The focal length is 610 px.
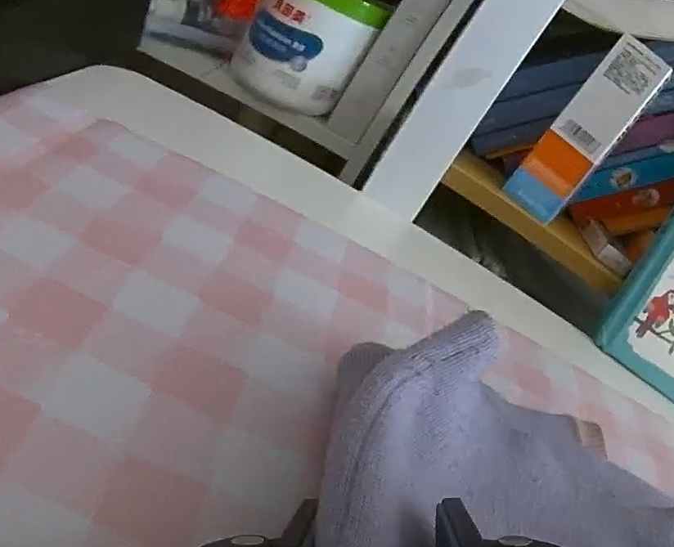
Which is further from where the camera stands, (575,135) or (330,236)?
(575,135)

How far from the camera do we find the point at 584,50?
0.400 metres

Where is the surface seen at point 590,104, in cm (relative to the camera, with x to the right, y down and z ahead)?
(16.4, -11.7, 37.0)

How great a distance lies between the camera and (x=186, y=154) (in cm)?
31.5

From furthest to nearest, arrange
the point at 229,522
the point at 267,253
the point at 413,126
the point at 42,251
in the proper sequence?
the point at 413,126, the point at 267,253, the point at 42,251, the point at 229,522

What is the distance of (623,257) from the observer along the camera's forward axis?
1.367 feet

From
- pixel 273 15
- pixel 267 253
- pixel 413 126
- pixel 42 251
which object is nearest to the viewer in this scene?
pixel 42 251

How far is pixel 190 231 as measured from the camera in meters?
0.257

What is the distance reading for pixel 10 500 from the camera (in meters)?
0.124

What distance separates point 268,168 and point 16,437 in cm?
23.8

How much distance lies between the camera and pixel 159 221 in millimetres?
251

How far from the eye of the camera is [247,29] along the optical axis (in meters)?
0.436

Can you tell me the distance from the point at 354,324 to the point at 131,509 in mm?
142

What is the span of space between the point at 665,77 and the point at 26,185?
0.369m

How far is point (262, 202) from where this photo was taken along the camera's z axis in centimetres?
31.2

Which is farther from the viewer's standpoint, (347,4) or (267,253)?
(347,4)

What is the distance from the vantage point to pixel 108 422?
0.519 feet

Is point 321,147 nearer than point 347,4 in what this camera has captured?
No

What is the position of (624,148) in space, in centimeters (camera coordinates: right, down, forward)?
(21.8, -10.3, 43.1)

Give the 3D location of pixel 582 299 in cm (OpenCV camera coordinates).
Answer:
(19.6, 1.7, 46.3)

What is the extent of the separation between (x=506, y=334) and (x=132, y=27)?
0.319m

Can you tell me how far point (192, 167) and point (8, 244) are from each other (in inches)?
5.04

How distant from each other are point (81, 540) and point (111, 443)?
32 millimetres
